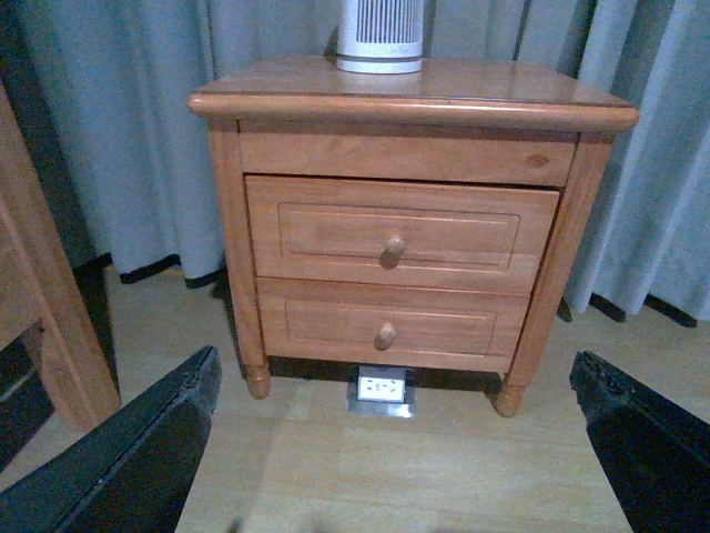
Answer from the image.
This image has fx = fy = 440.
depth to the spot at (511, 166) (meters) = 0.465
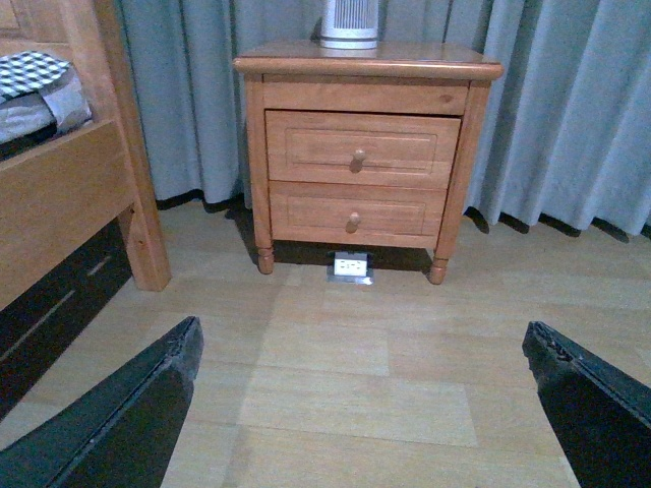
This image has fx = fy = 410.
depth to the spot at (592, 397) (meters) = 0.078
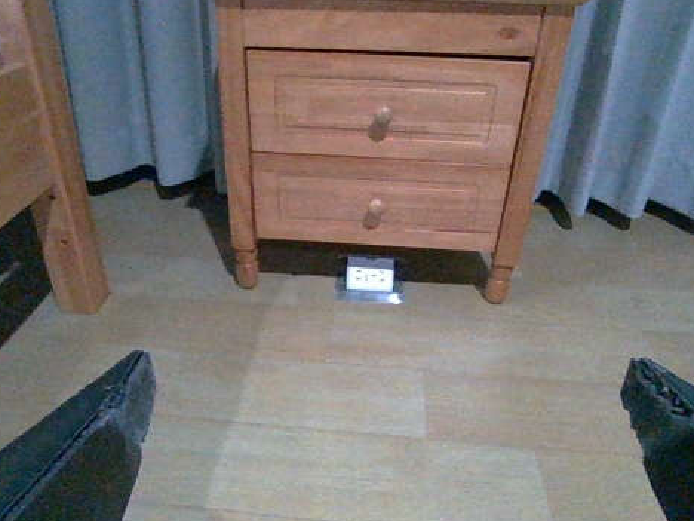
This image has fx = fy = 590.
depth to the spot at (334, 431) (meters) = 0.740
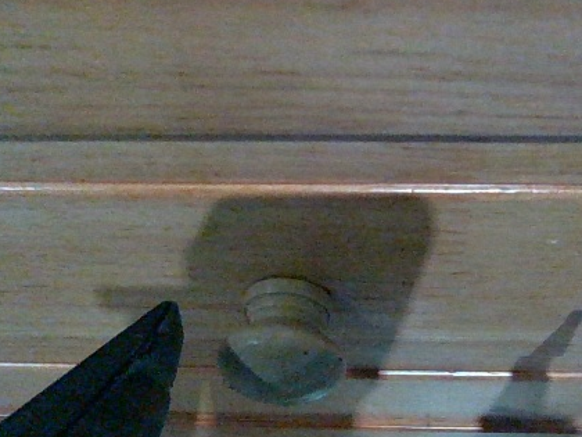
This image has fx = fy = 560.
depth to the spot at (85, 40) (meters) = 0.072
